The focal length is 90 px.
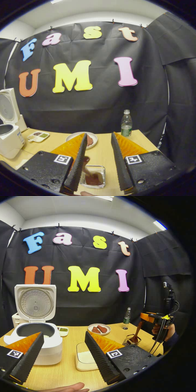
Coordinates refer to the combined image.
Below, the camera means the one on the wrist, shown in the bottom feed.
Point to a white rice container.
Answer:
(85, 358)

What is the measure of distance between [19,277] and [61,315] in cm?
60.4

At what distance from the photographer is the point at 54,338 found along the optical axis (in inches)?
9.36

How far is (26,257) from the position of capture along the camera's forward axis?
0.588 m

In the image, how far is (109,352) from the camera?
0.075 meters

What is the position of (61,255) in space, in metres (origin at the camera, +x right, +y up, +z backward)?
(-0.341, 0.458, -0.754)

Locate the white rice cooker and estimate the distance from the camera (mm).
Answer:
(50, 344), 198 mm

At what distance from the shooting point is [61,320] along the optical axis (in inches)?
28.96

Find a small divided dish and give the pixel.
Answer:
[63, 331]

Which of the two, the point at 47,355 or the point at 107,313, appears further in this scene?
the point at 107,313

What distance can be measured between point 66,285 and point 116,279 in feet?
1.774

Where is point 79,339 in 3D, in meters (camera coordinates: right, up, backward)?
(-0.099, -0.340, -0.493)

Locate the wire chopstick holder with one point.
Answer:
(131, 340)

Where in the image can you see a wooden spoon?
[137,331]

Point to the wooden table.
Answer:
(63, 372)

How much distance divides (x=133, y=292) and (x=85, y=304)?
595 millimetres

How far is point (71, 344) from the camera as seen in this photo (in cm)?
42.2

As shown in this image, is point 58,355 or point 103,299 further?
point 103,299

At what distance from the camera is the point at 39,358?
6.49 inches

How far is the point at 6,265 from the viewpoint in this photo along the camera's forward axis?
44.6 cm

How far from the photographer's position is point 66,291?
0.769m

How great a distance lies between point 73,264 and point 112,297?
1.836 feet

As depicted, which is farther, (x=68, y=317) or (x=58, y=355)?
(x=68, y=317)
